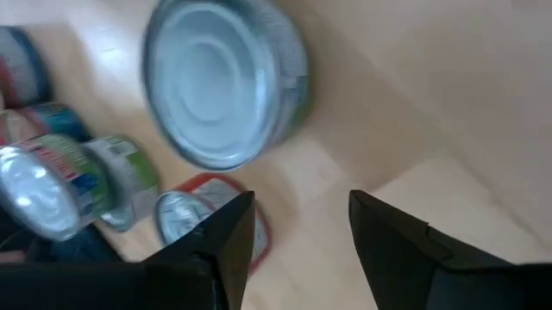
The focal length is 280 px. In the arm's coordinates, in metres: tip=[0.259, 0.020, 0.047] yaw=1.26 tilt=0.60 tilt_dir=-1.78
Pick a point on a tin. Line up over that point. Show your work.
Tin: pixel (129, 168)
Spot straight below the gripper: (349, 155)
Gap right in the picture ~ -0.163 m
Gap up in the picture ~ -0.041 m
Picture right, in the arm's axes = (cos(yaw), sin(yaw)) = (cos(1.26), sin(1.26)) = (0.306, 0.952)
Picture up, in the arm's axes = (-sin(yaw), cos(yaw)) = (-0.952, 0.306)
Move = gap right * picture right + gap up * picture up = -0.163 * (0.306, 0.952) + (-0.041) * (-0.952, 0.306) = (-0.011, -0.168) m
Target = tip + move = (0.259, 0.020) + (-0.011, -0.168) = (0.248, -0.148) m
Distance to move = sqrt((-0.011)**2 + (-0.168)**2) = 0.168 m
Lined up before the move (within 0.02 m)? 0.168 >= 0.02, so no
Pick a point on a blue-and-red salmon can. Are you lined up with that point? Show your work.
Blue-and-red salmon can: pixel (23, 77)
Spot straight below the gripper: (349, 155)
Gap right in the picture ~ -0.295 m
Gap up in the picture ~ 0.021 m
Picture right, in the arm's axes = (cos(yaw), sin(yaw)) = (cos(1.26), sin(1.26)) = (0.306, 0.952)
Picture up, in the arm's axes = (-sin(yaw), cos(yaw)) = (-0.952, 0.306)
Move = gap right * picture right + gap up * picture up = -0.295 * (0.306, 0.952) + 0.021 * (-0.952, 0.306) = (-0.110, -0.274) m
Target = tip + move = (0.259, 0.020) + (-0.110, -0.274) = (0.149, -0.254) m
Distance to move = sqrt((-0.110)**2 + (-0.274)**2) = 0.295 m
Lined up (within 0.02 m)? 0.295 >= 0.02, so no
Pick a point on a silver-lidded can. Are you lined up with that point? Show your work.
Silver-lidded can: pixel (183, 210)
Spot straight below the gripper: (349, 155)
Gap right in the picture ~ -0.094 m
Gap up in the picture ~ -0.050 m
Picture right, in the arm's axes = (cos(yaw), sin(yaw)) = (cos(1.26), sin(1.26)) = (0.306, 0.952)
Picture up, in the arm's axes = (-sin(yaw), cos(yaw)) = (-0.952, 0.306)
Move = gap right * picture right + gap up * picture up = -0.094 * (0.306, 0.952) + (-0.050) * (-0.952, 0.306) = (0.019, -0.105) m
Target = tip + move = (0.259, 0.020) + (0.019, -0.105) = (0.278, -0.085) m
Distance to move = sqrt(0.019**2 + (-0.105)**2) = 0.107 m
Lined up (within 0.02 m)? 0.107 >= 0.02, so no
